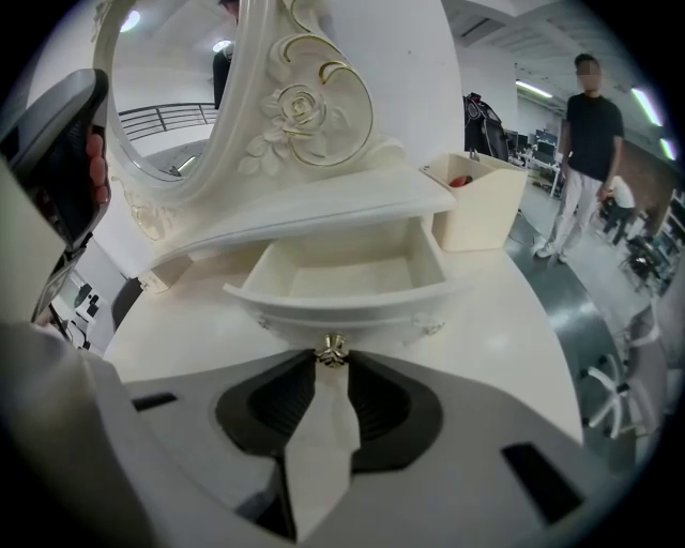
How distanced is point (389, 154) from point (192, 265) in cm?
50.4

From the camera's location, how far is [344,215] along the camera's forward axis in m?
0.12

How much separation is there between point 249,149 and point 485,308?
358mm

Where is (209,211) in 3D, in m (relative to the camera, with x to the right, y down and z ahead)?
(-0.265, -0.125, 0.270)

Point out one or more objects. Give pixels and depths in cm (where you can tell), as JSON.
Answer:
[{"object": "gold knob", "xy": [332, 351]}, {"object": "standing person", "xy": [589, 140]}, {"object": "beige box", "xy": [477, 197], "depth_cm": 12.9}]

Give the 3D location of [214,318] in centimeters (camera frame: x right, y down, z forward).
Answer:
(-18.3, 6.9, 20.2)

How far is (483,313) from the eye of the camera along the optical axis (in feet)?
0.41

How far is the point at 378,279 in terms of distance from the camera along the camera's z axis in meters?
0.17

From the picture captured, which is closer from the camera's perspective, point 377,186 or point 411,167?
point 377,186

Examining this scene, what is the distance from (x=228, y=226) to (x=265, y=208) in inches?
2.08

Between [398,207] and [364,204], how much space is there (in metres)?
0.03

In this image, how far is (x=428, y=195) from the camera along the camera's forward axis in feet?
0.35

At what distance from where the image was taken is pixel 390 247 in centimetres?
17.6

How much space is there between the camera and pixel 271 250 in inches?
6.00

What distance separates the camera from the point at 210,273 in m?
0.29

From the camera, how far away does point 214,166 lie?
0.634ft

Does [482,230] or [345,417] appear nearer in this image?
[345,417]

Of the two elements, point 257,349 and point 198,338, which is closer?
point 257,349
